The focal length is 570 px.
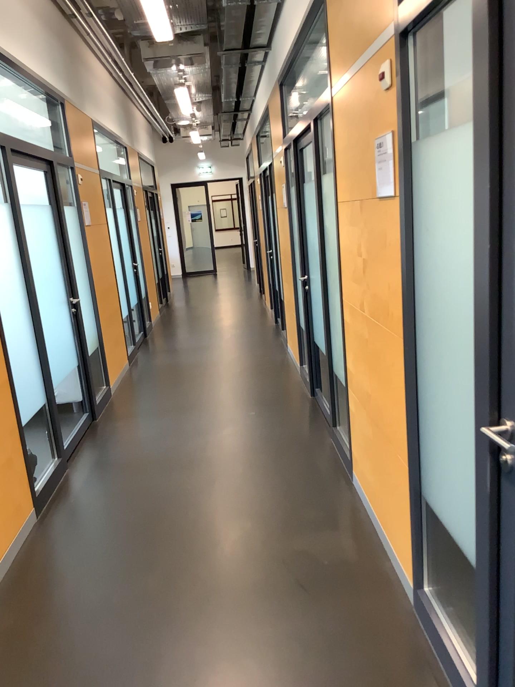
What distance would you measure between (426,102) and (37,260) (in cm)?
253

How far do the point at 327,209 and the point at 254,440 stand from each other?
1.70 metres

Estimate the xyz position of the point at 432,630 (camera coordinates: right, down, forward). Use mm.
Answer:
(642, 1078, 2082)

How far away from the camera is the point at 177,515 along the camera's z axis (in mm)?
3078

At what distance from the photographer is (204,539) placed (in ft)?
9.29

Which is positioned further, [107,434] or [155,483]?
[107,434]

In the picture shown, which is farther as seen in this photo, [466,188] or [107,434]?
[107,434]

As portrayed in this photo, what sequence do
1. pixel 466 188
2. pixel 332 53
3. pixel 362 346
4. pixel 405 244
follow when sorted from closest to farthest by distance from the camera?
1. pixel 466 188
2. pixel 405 244
3. pixel 332 53
4. pixel 362 346

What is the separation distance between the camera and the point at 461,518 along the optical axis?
167cm

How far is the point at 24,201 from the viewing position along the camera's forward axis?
11.1 ft

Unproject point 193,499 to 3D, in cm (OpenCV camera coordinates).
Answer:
(-36, 93, 324)

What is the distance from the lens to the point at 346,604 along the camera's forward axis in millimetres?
2283

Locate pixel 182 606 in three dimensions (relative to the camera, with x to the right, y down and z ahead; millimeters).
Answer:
(-305, 1117, 2350)

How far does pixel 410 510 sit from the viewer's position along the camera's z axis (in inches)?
89.7

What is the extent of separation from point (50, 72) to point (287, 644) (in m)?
4.11

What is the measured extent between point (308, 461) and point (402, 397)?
1582 millimetres

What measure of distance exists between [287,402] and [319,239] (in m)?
1.39

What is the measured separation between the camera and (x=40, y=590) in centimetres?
254

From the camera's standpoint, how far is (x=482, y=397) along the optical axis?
1.39 metres

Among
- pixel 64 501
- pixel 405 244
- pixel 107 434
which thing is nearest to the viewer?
pixel 405 244

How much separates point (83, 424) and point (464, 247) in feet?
11.7

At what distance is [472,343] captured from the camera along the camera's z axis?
1.38 metres

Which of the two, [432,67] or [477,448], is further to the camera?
[432,67]
